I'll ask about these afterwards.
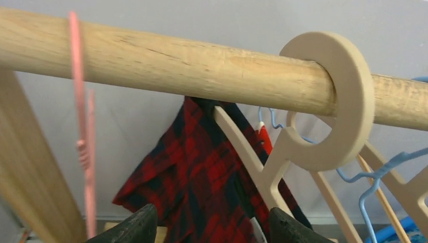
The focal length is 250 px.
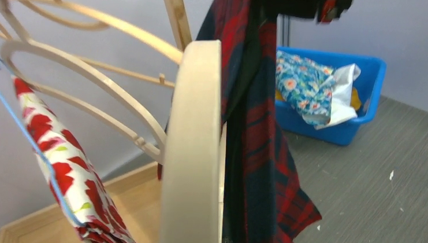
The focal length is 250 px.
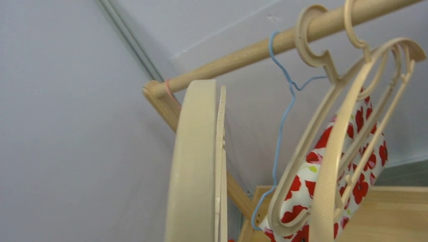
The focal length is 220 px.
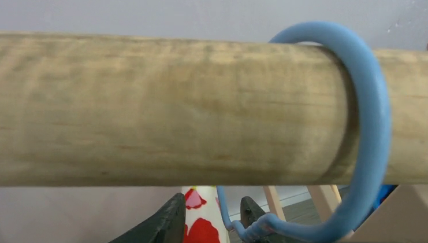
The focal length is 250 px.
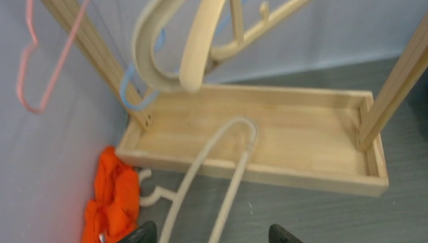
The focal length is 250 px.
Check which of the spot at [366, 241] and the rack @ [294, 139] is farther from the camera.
The rack @ [294, 139], by depth.
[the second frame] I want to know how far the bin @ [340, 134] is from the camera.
Looks like 54.6cm.
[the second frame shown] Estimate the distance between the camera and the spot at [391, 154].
Depth: 52.9cm.
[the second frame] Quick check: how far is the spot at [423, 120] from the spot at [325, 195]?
~29.3cm
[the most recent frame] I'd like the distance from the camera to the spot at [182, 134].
Close to 55.3cm.
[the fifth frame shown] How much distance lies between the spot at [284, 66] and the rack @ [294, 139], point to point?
Close to 17.9cm.
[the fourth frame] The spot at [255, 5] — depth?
Maybe 33.7cm.
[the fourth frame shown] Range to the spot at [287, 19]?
Roughly 37.0cm.
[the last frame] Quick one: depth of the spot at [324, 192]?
46.0cm.
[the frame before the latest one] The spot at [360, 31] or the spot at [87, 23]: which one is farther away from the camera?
My answer is the spot at [360, 31].
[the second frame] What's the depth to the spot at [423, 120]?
That's 55.5cm.
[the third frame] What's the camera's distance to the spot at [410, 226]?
It's 45.1cm away.
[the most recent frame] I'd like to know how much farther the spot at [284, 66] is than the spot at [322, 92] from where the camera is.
7.8cm behind.
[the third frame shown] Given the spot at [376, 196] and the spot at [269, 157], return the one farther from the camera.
The farther one is the spot at [269, 157].
